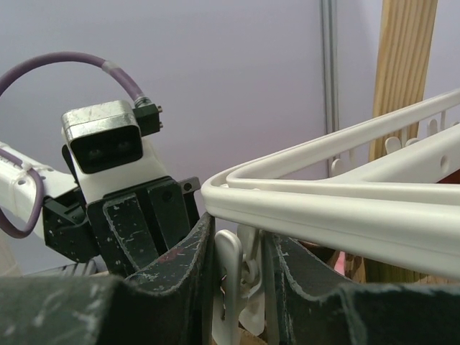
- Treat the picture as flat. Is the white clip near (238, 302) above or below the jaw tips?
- below
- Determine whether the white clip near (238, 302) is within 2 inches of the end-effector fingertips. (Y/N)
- Y
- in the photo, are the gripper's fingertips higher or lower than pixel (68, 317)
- higher
